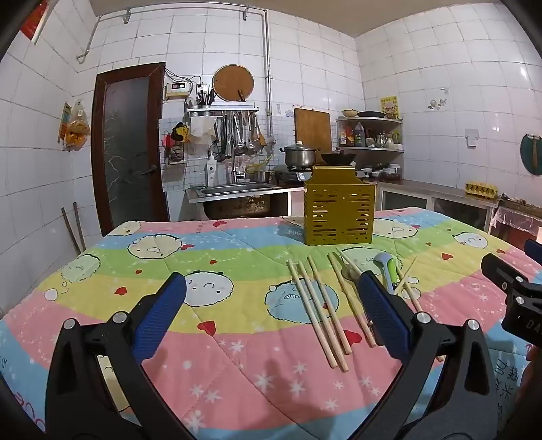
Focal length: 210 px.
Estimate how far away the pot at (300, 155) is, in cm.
162.8
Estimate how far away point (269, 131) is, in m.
1.761
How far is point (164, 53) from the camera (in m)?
1.216
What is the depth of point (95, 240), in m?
1.324
